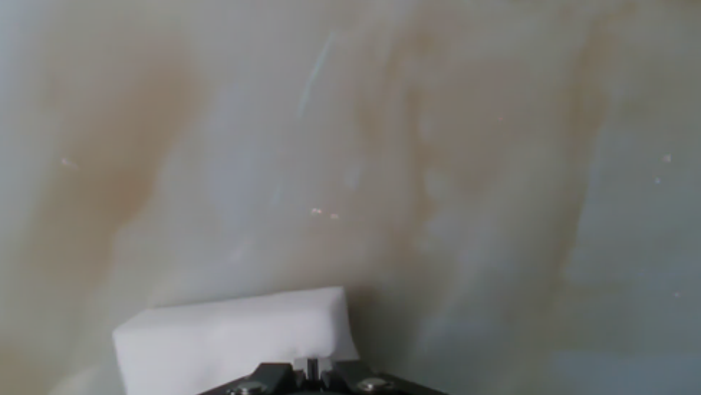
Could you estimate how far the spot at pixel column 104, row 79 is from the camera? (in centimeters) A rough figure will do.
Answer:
27 cm
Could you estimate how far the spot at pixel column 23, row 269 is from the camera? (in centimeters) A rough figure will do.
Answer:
30 cm
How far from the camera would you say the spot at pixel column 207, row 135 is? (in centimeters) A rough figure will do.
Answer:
27 cm
